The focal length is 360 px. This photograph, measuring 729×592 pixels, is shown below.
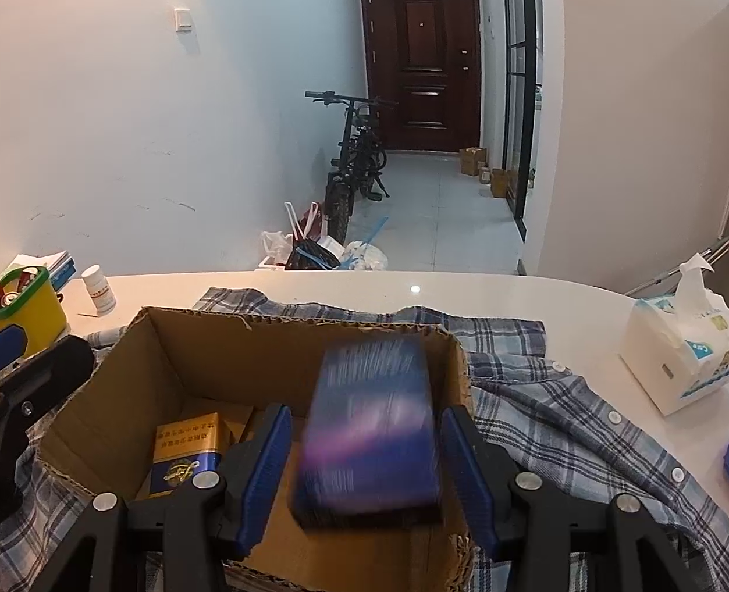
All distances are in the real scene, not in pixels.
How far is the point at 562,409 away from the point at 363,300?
218mm

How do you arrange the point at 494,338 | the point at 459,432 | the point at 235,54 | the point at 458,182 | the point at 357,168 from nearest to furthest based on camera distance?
the point at 459,432, the point at 494,338, the point at 235,54, the point at 357,168, the point at 458,182

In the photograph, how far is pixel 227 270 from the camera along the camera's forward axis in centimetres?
137.2

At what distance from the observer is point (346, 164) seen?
185.6 centimetres

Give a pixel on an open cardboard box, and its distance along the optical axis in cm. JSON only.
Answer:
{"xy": [305, 341], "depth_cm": 19.4}

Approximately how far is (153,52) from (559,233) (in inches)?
62.33

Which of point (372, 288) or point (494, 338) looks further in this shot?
point (372, 288)

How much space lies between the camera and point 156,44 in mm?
760

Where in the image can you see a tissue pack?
(683, 338)

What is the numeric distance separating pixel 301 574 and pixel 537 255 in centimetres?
150.1

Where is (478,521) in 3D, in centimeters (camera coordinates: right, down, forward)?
(2.7, 5.3, 7.0)

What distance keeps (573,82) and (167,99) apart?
1342 mm

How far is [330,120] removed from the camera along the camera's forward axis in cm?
240.3

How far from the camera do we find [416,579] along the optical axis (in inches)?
5.70

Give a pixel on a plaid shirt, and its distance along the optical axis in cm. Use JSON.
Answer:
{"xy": [567, 420], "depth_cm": 20.6}

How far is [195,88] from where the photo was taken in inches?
39.53

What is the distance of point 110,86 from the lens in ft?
2.14

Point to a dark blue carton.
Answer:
(370, 431)

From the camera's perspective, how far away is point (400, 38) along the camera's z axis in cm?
298.4

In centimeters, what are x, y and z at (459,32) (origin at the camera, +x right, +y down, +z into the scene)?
(96.0, -269.7, 282.1)

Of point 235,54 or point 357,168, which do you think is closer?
point 235,54
